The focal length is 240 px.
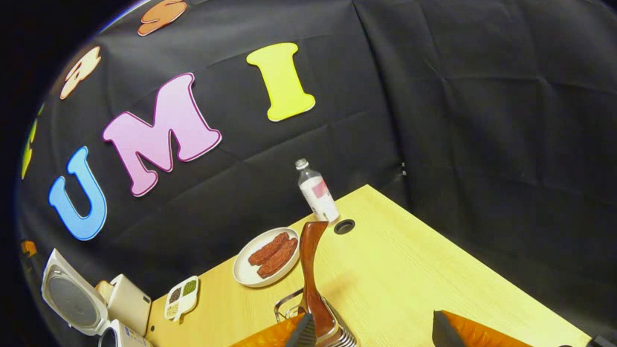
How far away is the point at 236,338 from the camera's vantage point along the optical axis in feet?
1.160

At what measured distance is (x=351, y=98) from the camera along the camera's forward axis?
80.5cm

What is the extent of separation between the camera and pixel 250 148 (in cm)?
73.7

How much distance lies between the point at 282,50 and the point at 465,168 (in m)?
0.737

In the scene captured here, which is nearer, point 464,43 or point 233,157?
point 464,43

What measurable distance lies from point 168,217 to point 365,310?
0.682 m

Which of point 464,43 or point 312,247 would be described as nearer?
point 312,247

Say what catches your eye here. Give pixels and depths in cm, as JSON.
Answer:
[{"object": "chopstick holder", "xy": [332, 336], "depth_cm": 21.4}, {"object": "wooden spoon", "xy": [311, 273], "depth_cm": 26.7}]

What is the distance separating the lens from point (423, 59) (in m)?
0.601

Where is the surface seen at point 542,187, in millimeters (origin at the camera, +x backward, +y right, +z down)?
(-394, 590, 8)

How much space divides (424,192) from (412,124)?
308 mm

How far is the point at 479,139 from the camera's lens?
54.7cm

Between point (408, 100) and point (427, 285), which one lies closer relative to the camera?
point (427, 285)

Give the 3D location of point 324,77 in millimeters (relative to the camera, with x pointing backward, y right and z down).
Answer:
(-760, 34, -374)

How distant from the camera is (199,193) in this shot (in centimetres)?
70.9

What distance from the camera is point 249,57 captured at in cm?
67.2

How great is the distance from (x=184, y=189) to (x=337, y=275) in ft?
1.840

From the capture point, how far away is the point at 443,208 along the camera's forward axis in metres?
0.781
